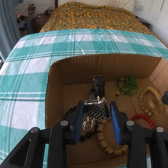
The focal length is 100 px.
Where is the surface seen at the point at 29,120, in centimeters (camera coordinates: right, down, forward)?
(-13.2, 8.8, 20.6)

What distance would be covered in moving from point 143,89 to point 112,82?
3.81 inches

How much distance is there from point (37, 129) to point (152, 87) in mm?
311

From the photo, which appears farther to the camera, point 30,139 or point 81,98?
point 81,98

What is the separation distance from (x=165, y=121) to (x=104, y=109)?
214 millimetres

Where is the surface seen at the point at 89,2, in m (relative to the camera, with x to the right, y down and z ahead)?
(0.051, -1.596, 1.505)

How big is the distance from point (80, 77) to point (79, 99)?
5.2 cm

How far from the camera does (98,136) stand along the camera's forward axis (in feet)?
0.57

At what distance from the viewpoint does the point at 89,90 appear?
9.98 inches

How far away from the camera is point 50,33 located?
1.522 feet

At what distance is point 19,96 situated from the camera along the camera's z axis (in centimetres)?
24.2

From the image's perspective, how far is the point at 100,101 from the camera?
4.83 inches

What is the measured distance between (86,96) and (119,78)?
0.349ft

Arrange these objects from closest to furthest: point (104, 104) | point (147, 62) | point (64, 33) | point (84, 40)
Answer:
point (104, 104) → point (147, 62) → point (84, 40) → point (64, 33)

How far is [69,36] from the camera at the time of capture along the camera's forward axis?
442 mm

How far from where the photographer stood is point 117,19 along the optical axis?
1482 millimetres

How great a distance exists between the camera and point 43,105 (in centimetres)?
23.2

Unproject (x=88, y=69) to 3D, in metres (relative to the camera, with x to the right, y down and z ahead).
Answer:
(0.010, -0.033, 0.223)

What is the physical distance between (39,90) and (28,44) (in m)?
0.29

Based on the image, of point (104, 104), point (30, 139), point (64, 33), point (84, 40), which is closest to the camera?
point (30, 139)

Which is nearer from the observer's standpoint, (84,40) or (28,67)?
(28,67)

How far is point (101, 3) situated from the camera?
152.5 centimetres
